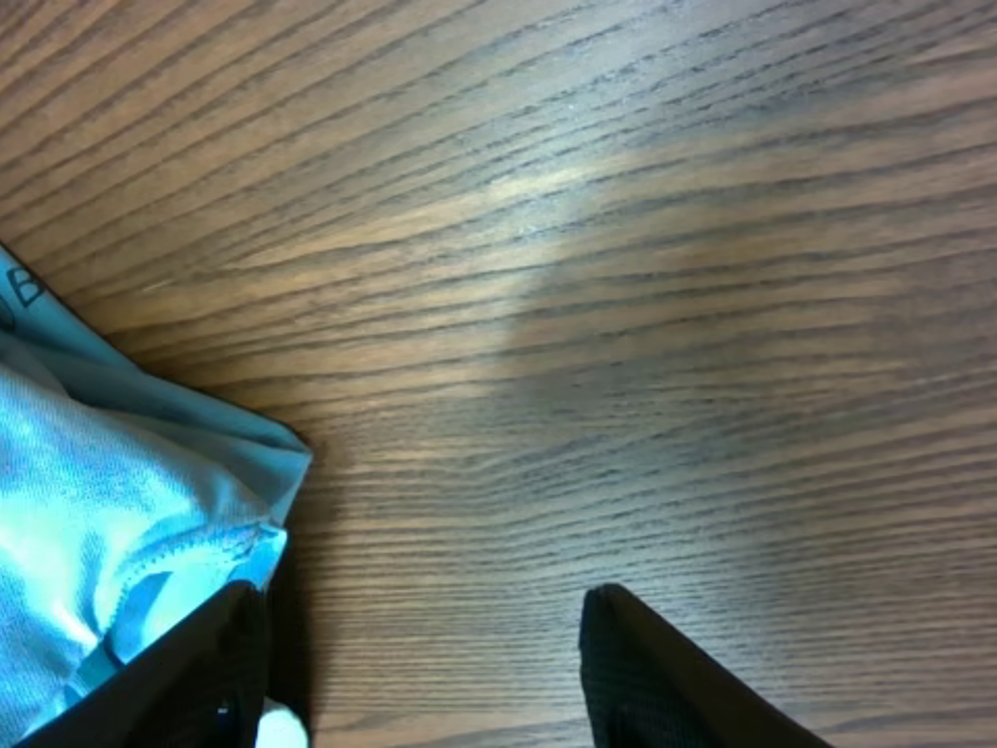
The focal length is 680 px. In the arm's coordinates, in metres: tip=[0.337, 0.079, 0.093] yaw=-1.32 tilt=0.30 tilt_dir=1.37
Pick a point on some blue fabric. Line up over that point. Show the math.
Blue fabric: pixel (38, 497)
Where the gripper would land: (522, 393)
Gap right in the picture ~ -0.118 m
Gap up in the picture ~ -0.022 m
Picture right, in the arm's axes = (cos(yaw), sin(yaw)) = (cos(-1.32), sin(-1.32)) = (0.248, -0.969)
Picture up, in the arm's axes = (-sin(yaw), cos(yaw)) = (0.969, 0.248)
Move = gap right * picture right + gap up * picture up = -0.118 * (0.248, -0.969) + (-0.022) * (0.969, 0.248) = (-0.051, 0.109) m
Goal = tip + move = (0.337, 0.079) + (-0.051, 0.109) = (0.286, 0.188) m
Distance to move = sqrt((-0.051)**2 + 0.109**2) = 0.120 m
Lined up already (within 0.02 m)? 0.120 >= 0.02, so no
